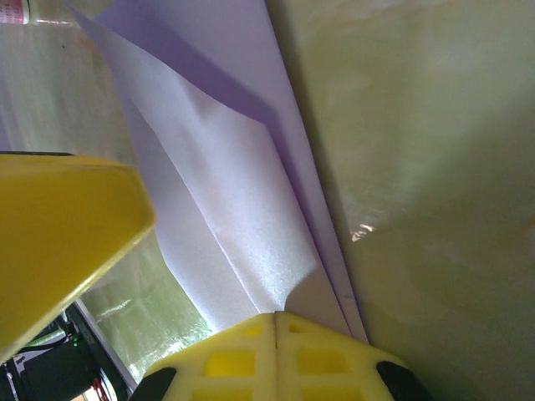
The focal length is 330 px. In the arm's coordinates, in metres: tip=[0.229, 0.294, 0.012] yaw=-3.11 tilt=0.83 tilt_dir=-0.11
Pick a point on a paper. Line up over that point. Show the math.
Paper: pixel (247, 241)
Going straight down, the gripper lands at: (283, 323)
Error right in the picture ≈ -0.010 m
Error up in the picture ≈ 0.023 m
Picture right, in the arm's axes = (cos(yaw), sin(yaw)) = (cos(-3.11), sin(-3.11)) = (-1.000, -0.032)
Picture up, in the arm's axes = (-sin(yaw), cos(yaw)) = (0.032, -1.000)
Move = error right · picture right + error up · picture up = -0.010 · (-1.000, -0.032) + 0.023 · (0.032, -1.000) = (0.011, -0.023) m
Goal = tip + move = (0.229, 0.294) + (0.011, -0.023) = (0.240, 0.271) m
Distance to move = √(0.011² + (-0.023)²) = 0.025 m
Lined up already (within 0.02 m)? 0.025 ≥ 0.02, so no
